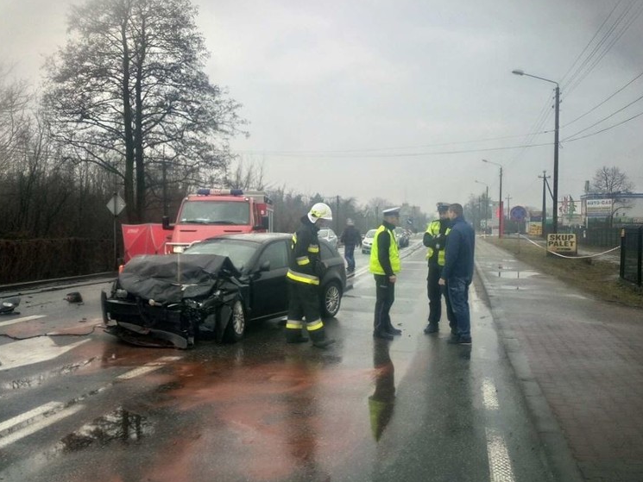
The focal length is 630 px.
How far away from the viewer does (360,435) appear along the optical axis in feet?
16.1

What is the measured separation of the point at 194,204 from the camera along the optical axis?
642 inches

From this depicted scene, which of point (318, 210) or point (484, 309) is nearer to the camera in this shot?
point (318, 210)

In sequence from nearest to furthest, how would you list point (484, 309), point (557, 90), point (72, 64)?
point (484, 309) → point (72, 64) → point (557, 90)

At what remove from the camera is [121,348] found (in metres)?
8.04

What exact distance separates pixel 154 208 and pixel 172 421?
27.9 m

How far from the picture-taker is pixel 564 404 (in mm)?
5785

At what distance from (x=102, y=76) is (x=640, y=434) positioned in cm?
2718

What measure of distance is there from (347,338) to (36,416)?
474 cm

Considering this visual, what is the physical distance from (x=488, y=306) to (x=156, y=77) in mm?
20845

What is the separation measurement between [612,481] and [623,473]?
0.60 ft

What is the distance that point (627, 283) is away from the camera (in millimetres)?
17746

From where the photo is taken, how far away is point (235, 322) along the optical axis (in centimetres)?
851

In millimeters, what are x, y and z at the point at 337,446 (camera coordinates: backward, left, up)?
(-4679, -123, -1538)

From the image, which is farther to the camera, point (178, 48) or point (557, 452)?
point (178, 48)

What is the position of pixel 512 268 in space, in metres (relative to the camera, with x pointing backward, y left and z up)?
(-24.63, -7.50, -1.09)

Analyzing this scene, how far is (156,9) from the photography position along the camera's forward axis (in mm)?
28043

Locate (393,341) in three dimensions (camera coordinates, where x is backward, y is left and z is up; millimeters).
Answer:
(-8924, -1021, -1441)

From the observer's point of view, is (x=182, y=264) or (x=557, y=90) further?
(x=557, y=90)

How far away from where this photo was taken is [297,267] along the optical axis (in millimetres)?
8287

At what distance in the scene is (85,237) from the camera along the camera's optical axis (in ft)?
81.1

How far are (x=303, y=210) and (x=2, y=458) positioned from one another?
207 feet

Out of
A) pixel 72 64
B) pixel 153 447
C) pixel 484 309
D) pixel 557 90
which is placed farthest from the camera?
pixel 557 90
